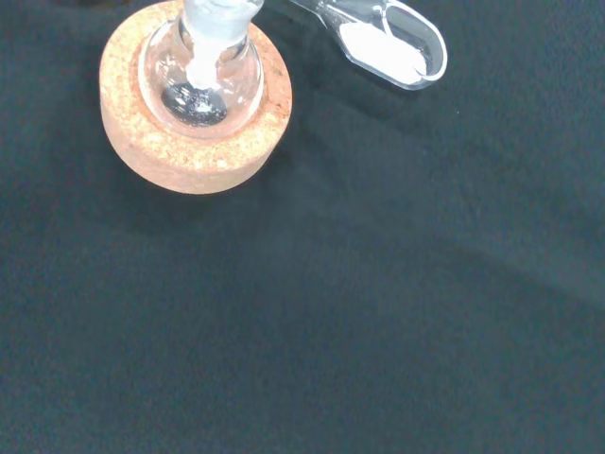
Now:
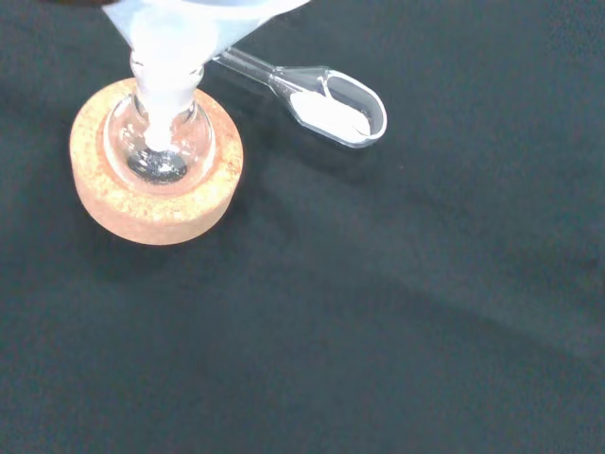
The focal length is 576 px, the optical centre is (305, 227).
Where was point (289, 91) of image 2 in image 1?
[339, 21]
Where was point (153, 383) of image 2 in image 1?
[192, 346]
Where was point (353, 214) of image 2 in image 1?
[404, 164]
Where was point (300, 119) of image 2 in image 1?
[349, 55]
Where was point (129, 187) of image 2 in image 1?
[166, 129]
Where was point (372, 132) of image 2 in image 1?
[430, 72]
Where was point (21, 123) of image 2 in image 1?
[40, 49]
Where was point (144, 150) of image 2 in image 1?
[185, 87]
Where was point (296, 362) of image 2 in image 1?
[342, 326]
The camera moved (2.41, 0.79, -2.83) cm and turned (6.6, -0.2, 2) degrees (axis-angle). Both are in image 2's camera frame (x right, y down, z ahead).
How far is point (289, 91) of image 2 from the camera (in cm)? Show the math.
Match in image 1: (339, 21)
Lens distortion: small
Without the rotation = (339, 21) rotated by (-6.6, 0.2, -2) degrees = (334, 92)
Shift in x = 334 − 289 = 45 px
Pixels from centre = 334 − 305 = 29 px
Depth = (focal length × move right − pixels from centre × move ahead) / shift = (576 × 2.41 − 29 × (-2.83)) / 45 = (1388.16 − (-82.07)) / 45 = 1470.23 / 45 = 32.7 cm
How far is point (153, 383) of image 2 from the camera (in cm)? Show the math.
Match in image 1: (192, 346)
Lens distortion: small
Without the rotation = (192, 346) rotated by (-6.6, 0.2, -2) degrees = (196, 421)
Shift in x = 196 − 153 = 43 px
Pixels from centre = 196 − 305 = -109 px
Depth = (focal length × move right − pixels from centre × move ahead) / shift = (576 × 2.41 − (-109) × (-2.83)) / 43 = (1388.16 − 308.47) / 43 = 1079.69 / 43 = 25.1 cm
